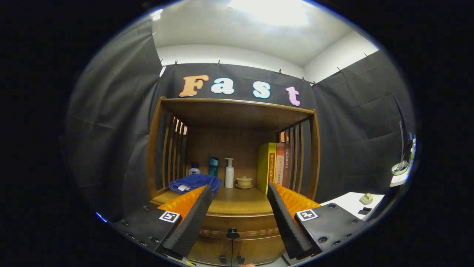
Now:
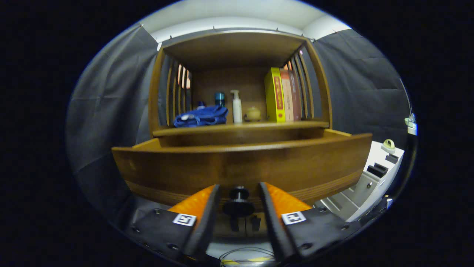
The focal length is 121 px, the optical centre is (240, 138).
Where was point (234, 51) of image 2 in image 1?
[234, 118]
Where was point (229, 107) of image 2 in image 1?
[222, 174]
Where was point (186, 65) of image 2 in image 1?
[183, 120]
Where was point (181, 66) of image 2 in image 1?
[179, 121]
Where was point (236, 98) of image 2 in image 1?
[229, 166]
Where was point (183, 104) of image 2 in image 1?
[177, 163]
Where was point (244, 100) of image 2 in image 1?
[237, 168]
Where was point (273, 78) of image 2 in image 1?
[268, 154]
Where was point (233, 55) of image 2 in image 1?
[233, 120]
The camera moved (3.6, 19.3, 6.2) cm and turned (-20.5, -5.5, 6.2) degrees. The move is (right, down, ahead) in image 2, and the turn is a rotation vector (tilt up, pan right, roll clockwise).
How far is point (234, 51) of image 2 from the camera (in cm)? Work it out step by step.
Match in image 1: (234, 118)
Lens distortion: too large to triangulate
Depth ≈ 46.9 cm
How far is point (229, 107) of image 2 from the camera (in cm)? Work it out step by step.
Match in image 1: (222, 174)
Lens distortion: too large to triangulate
Depth ≈ 74.5 cm
